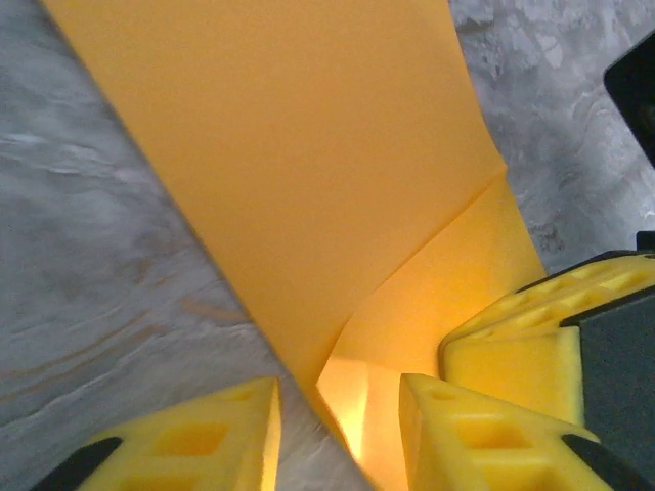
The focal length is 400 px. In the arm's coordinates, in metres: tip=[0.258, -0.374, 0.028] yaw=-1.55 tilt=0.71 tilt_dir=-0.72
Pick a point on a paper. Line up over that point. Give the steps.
Paper: pixel (312, 132)
Spot straight below the gripper: (315, 384)
Error right in the image: about -0.003 m
Error up in the image: about 0.065 m
Image right, in the arm's axes = (cos(yaw), sin(yaw)) = (cos(-1.55), sin(-1.55)) = (0.021, -1.000)
Image up, in the arm's axes = (-sin(yaw), cos(yaw)) = (1.000, 0.021)
Move = error right * image right + error up * image up = -0.003 * (0.021, -1.000) + 0.065 * (1.000, 0.021) = (0.065, 0.004) m
Goal = tip + move = (0.258, -0.374) + (0.065, 0.004) = (0.323, -0.370) m
Length of the move = sqrt(0.065^2 + 0.004^2) = 0.065 m
Already lined up (within 0.02 m)? 0.065 >= 0.02, so no
